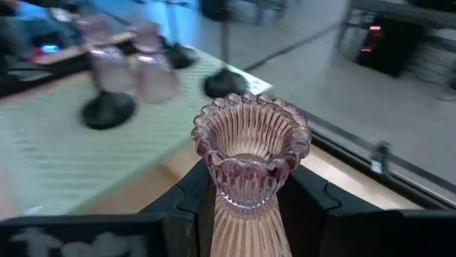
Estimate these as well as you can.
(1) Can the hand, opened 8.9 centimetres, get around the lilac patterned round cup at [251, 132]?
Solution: Yep
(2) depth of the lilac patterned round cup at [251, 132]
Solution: 10.1 centimetres
